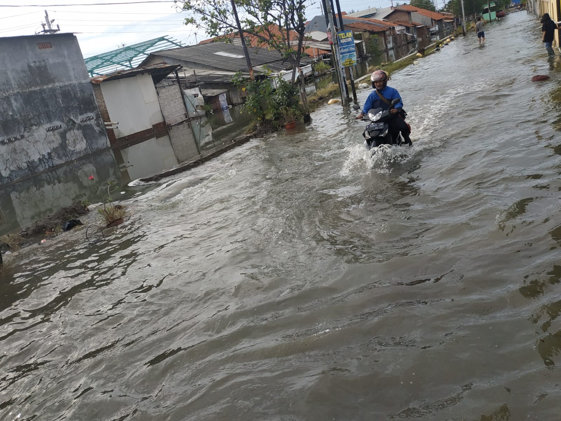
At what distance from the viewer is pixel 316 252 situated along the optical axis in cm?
512

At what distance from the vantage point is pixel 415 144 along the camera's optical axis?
916cm

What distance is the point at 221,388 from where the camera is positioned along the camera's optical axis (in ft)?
10.5

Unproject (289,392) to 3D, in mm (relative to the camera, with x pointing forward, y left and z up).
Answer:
(2951, -61, -1247)

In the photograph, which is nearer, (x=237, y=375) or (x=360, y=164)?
(x=237, y=375)

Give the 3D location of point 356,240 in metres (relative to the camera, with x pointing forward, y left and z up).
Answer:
(5.18, -0.91, -0.36)

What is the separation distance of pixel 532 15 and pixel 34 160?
2419 inches

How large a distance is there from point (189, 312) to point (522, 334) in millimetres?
3056

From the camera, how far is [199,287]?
503 cm

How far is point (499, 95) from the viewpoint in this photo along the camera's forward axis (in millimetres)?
11516

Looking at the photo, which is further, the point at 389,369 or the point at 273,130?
the point at 273,130

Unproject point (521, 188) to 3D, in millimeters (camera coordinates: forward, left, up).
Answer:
(5301, -2963, 274)

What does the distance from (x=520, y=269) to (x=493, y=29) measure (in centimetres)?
5201

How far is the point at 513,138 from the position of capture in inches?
296

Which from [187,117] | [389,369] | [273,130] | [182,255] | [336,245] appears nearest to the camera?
[389,369]

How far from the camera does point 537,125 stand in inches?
313

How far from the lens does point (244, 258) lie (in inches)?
218

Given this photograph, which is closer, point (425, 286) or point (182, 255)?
point (425, 286)

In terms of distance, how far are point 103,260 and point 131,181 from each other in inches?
275

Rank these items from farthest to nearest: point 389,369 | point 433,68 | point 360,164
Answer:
1. point 433,68
2. point 360,164
3. point 389,369

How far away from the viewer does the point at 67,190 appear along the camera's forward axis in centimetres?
1489

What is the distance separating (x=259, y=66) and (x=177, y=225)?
33.4m

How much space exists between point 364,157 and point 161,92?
79.1 feet
